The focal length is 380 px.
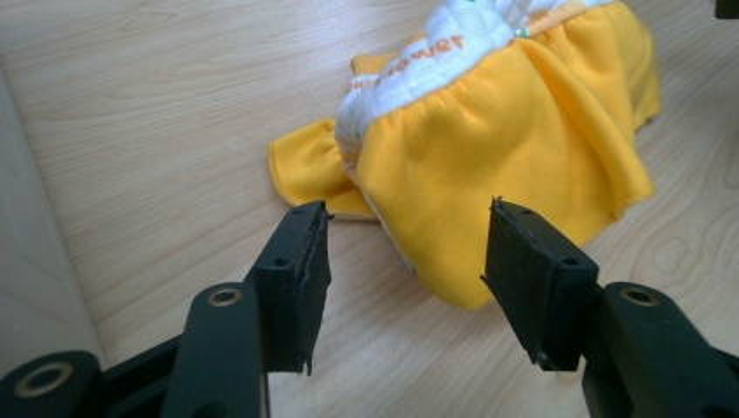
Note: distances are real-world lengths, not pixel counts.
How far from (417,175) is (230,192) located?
0.093 m

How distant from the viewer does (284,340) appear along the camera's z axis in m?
0.076

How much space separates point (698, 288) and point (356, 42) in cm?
22.2

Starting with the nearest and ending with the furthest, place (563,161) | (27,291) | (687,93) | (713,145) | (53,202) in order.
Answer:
(27,291) < (563,161) < (53,202) < (713,145) < (687,93)

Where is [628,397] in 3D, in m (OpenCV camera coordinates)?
(0.041, 0.030, 0.060)

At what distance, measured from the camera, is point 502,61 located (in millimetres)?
132

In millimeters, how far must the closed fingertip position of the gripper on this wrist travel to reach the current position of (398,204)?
16

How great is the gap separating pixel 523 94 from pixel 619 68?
60mm

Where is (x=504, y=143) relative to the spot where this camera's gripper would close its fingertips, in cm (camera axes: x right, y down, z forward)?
(3.8, -3.1, 2.1)

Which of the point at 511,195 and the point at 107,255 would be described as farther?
the point at 107,255

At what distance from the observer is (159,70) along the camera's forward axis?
0.691 ft

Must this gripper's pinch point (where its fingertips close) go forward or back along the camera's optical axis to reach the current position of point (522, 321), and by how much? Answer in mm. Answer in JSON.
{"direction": "back", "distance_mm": 29}

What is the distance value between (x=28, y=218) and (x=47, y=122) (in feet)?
0.273

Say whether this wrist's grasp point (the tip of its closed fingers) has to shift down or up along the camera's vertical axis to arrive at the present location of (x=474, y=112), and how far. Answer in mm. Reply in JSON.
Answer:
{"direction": "up", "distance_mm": 40}

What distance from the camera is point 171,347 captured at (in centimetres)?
6.6

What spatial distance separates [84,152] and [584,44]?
23.1 centimetres

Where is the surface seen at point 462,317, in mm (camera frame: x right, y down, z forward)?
(38, 45, 155)

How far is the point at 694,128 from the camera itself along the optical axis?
0.737 ft

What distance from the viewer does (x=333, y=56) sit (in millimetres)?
229

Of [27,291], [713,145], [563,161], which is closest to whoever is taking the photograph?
[27,291]

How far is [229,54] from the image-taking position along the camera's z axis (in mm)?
222

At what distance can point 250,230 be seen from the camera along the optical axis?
6.55 inches

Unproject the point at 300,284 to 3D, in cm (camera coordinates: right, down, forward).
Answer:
(-1.4, 1.5, 7.6)

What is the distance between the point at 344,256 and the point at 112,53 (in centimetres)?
18.2

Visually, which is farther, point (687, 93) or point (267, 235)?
point (687, 93)

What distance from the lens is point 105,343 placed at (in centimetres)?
13.8
